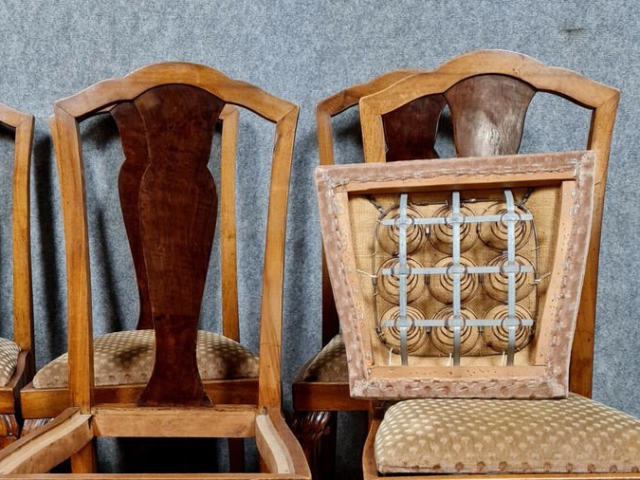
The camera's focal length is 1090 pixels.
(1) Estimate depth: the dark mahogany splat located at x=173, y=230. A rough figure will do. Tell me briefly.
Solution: 1.7 meters, roughly.
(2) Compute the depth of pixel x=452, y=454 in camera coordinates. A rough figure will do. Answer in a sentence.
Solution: It's about 1.5 meters away.
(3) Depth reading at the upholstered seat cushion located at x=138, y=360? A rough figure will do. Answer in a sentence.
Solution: The upholstered seat cushion located at x=138, y=360 sits about 2.0 meters away.
